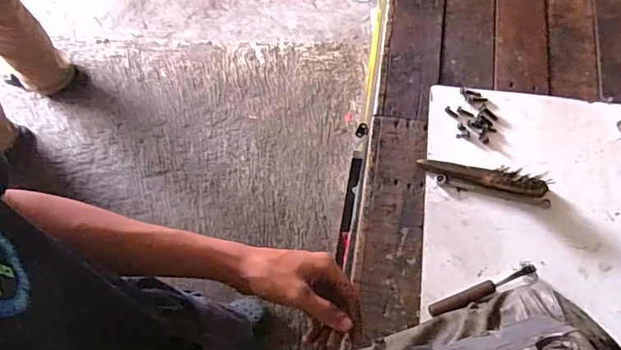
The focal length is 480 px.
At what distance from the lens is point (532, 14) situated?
3.046ft

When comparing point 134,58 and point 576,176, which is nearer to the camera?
point 576,176

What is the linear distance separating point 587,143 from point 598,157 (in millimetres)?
29

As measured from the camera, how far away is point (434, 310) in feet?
2.367

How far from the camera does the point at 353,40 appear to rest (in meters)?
1.764

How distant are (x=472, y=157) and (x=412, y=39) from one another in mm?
263

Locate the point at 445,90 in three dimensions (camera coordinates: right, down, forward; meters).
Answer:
(0.242, -0.151, 0.865)

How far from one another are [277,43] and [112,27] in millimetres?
673

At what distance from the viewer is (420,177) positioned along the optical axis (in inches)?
31.72

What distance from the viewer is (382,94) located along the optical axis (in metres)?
0.873

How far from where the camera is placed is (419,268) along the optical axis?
0.755 meters

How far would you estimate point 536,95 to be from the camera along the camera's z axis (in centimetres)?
86.0

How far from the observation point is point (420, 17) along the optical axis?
93.6 centimetres

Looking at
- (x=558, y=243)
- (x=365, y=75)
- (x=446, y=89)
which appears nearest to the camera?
(x=558, y=243)

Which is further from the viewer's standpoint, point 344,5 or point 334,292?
point 344,5

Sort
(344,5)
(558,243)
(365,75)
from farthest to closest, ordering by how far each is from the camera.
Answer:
(344,5) → (365,75) → (558,243)

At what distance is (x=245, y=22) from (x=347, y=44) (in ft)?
1.385

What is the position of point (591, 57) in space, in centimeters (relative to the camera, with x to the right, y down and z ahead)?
(51.8, -21.7, 88.9)

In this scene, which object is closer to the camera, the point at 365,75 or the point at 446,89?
the point at 446,89

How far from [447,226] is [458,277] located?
0.270 feet

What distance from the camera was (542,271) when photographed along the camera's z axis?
74.1 cm

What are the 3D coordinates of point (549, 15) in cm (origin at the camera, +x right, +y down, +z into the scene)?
(45.8, -30.7, 92.7)

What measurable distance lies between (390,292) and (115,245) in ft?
1.436
